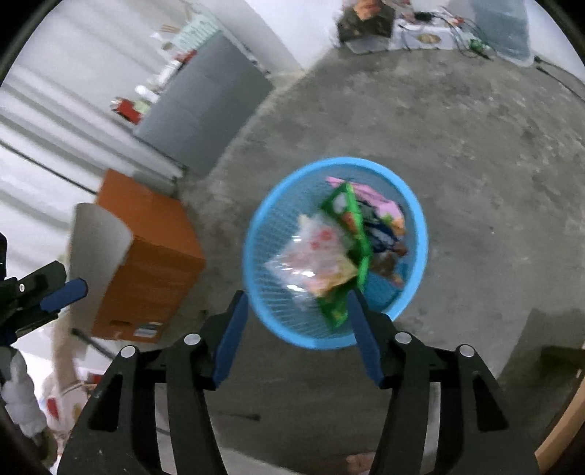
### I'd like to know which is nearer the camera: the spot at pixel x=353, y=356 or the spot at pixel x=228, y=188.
spot at pixel x=353, y=356

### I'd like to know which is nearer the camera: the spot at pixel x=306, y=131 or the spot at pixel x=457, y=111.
spot at pixel x=457, y=111

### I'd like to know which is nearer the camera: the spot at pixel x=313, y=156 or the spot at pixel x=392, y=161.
spot at pixel x=392, y=161

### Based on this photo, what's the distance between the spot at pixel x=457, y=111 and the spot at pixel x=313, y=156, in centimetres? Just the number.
46.6

